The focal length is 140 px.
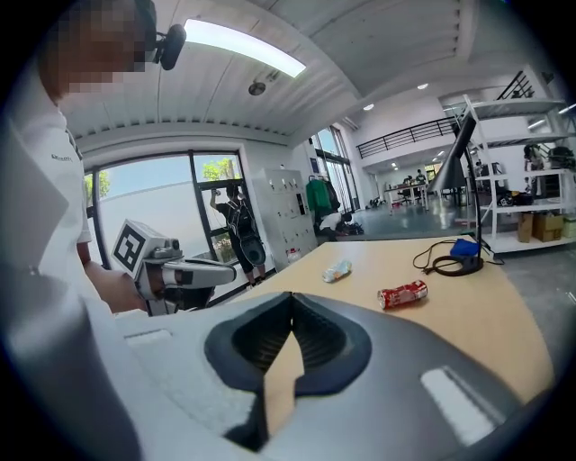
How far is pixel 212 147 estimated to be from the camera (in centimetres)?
202.7

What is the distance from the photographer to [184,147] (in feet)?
5.604

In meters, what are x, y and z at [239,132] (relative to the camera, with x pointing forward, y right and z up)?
(2.107, -0.951, 1.703)

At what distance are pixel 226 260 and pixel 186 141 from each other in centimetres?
206.4

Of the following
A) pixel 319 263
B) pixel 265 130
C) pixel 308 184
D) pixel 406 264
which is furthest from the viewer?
pixel 308 184

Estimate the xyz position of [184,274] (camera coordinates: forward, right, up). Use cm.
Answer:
(15.5, -15.0, -6.7)

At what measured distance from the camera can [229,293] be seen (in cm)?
195.1

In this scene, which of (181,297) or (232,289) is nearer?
(181,297)

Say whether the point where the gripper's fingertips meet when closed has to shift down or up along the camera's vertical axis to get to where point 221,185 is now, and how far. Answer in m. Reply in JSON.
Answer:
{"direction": "up", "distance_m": 0.775}

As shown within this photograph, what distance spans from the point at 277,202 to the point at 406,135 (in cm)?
614.5

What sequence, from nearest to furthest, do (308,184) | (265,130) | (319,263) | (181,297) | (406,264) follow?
1. (181,297)
2. (406,264)
3. (319,263)
4. (265,130)
5. (308,184)

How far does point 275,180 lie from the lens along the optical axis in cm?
216.7

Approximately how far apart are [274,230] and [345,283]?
179.0cm

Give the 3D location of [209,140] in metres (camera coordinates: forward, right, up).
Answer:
(1.833, -1.373, 1.431)

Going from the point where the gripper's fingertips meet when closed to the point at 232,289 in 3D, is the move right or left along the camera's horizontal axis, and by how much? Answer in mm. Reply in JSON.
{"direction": "left", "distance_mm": 959}

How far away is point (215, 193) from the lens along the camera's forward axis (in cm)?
211.0

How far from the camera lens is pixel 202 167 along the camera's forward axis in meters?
2.006

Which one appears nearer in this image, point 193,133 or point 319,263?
point 319,263

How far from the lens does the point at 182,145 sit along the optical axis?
1.633m

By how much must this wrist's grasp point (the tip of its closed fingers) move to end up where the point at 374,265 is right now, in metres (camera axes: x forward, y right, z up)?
(0.457, 0.391, -0.128)

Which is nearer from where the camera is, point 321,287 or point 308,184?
point 321,287

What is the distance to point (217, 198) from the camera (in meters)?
2.169

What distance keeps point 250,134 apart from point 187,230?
2047mm

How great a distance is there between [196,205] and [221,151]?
1132 millimetres

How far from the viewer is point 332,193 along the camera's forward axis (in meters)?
3.299

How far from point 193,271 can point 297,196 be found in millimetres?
2390

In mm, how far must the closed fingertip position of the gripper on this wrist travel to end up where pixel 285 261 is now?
2209
